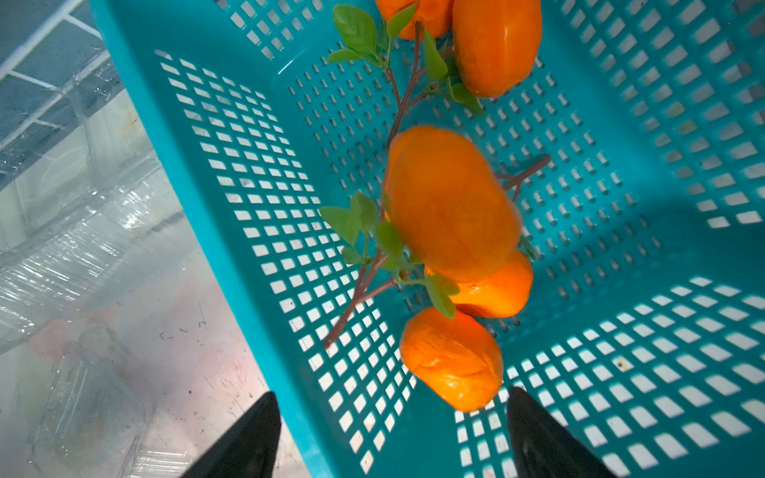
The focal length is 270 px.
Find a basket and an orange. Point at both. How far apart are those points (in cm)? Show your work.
Basket: at (636, 349), depth ≈ 14.7 cm
Orange: at (450, 351), depth ≈ 14.2 cm
Gap in the image plane ≈ 10.3 cm
Depth gap = 14.7 − 14.2 = 0.5 cm
Straight-line distance = √(gap in the image plane² + depth gap²) = √(10.3² + 0.5²) = 10.3 cm
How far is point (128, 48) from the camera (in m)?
0.14
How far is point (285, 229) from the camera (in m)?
0.17
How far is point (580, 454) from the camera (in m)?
0.07
